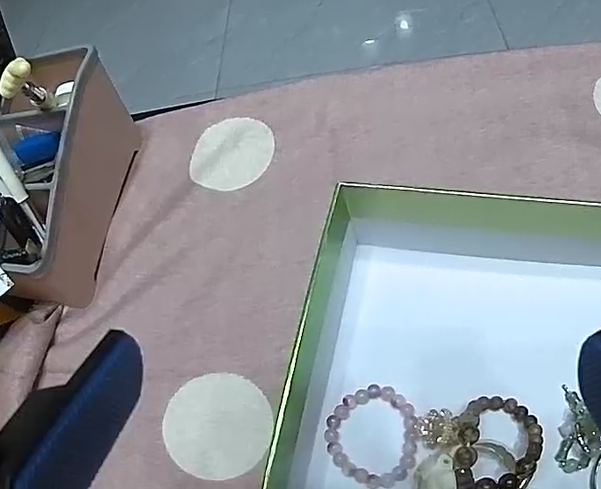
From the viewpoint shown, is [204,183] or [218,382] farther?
[204,183]

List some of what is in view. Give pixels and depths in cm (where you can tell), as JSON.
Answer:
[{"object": "pink bead bracelet", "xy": [368, 435]}, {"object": "brown organizer", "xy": [78, 185], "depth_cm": 35.7}]

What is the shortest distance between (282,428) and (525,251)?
0.583ft

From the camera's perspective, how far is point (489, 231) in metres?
0.295

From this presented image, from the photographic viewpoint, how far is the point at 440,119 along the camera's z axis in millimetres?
386

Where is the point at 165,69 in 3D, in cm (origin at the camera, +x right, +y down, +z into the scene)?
(-31.5, -38.9, 116.0)

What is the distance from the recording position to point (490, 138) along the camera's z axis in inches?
14.58

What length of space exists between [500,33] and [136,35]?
2.895 feet

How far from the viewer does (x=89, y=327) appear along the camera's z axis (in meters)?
0.366

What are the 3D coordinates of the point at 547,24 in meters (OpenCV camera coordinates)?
(0.530, -0.469, 1.003)

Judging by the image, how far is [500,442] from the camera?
255 mm

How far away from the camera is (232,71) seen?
111.1 centimetres

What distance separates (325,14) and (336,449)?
1.067 m

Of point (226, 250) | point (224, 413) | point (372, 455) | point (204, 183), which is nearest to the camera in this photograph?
point (372, 455)

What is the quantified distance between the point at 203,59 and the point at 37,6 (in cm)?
79.9

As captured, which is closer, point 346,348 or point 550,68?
point 346,348

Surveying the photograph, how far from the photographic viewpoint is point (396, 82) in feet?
1.331

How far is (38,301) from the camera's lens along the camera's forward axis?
0.370 meters
